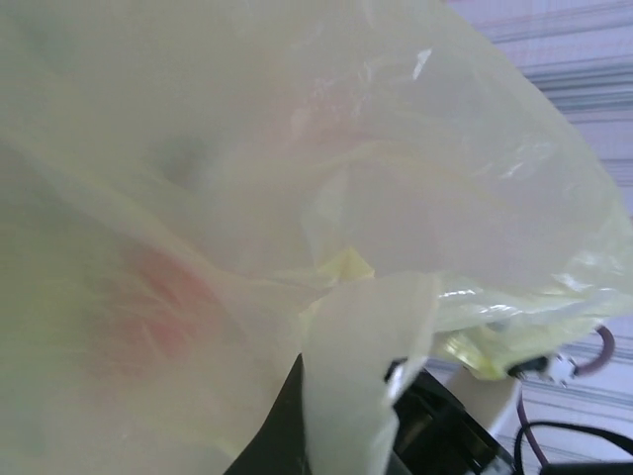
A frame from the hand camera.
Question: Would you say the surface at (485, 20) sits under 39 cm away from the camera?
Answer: No.

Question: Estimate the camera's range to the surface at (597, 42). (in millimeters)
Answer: I'd say 599 mm.

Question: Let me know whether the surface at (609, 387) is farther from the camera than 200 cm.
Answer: No.

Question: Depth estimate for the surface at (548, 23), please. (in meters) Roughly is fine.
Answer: Looks like 0.57 m.

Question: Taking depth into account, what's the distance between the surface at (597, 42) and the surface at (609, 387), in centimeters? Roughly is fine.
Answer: Approximately 58 cm.

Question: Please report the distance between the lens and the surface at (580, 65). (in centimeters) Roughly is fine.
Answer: Roughly 66 cm.

